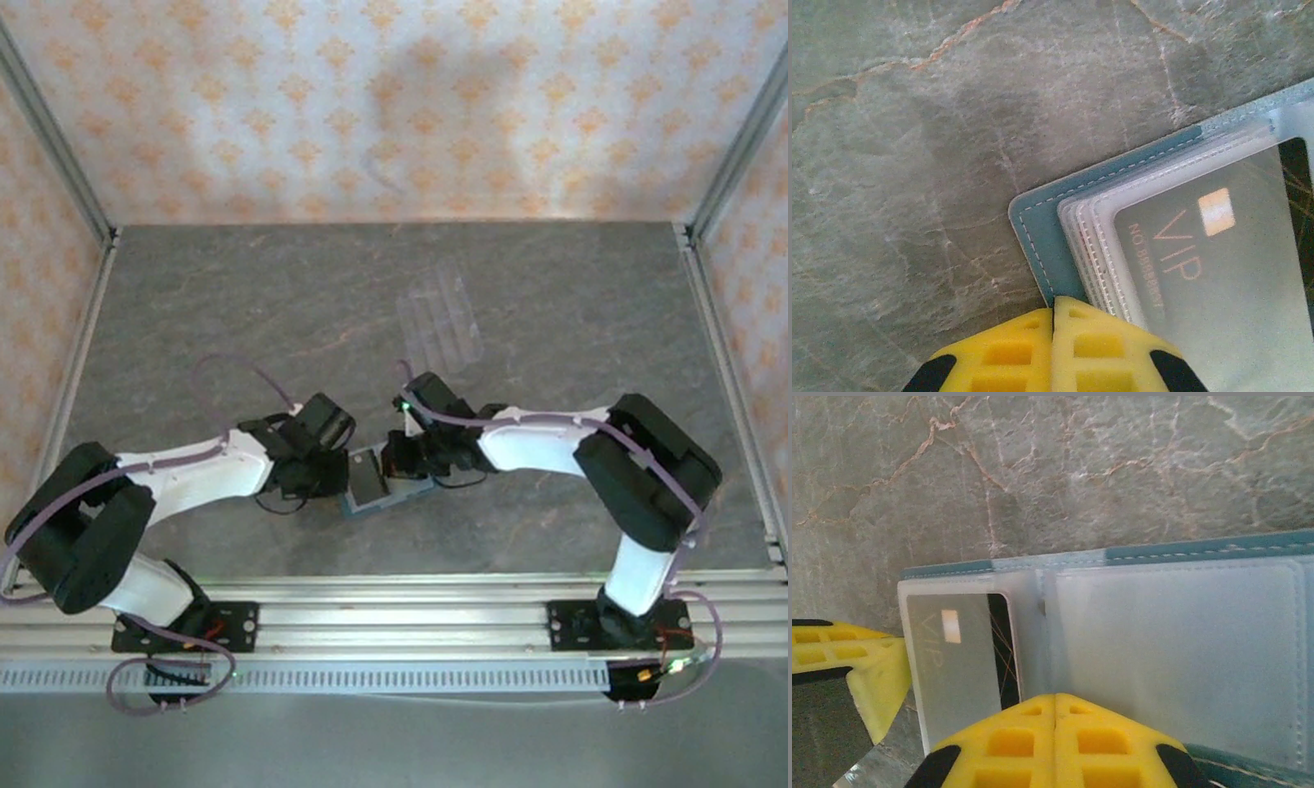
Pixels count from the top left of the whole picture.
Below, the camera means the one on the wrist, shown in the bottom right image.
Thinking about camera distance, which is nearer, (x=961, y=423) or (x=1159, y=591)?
(x=1159, y=591)

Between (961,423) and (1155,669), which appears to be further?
(961,423)

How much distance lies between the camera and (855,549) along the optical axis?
6.63 inches

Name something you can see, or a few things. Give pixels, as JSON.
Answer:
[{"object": "clear sleeves", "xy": [1175, 641]}]

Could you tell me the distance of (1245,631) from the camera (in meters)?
0.07

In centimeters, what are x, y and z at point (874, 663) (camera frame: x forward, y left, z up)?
(11.4, 6.5, -2.7)

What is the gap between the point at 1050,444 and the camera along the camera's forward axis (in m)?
0.09

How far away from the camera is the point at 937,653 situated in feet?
0.36

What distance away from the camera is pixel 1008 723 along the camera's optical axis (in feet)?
0.24

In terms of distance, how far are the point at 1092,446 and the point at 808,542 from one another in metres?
0.20

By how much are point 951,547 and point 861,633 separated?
5.8 centimetres

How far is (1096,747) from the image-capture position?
0.239ft

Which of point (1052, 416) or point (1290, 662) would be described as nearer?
point (1290, 662)

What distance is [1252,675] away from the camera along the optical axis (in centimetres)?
6.7

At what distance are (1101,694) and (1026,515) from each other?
0.06m

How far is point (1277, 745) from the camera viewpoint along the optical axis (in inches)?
2.65

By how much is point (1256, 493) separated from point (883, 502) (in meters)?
0.15

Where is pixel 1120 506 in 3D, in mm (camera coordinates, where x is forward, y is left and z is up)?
(84, -17, 22)
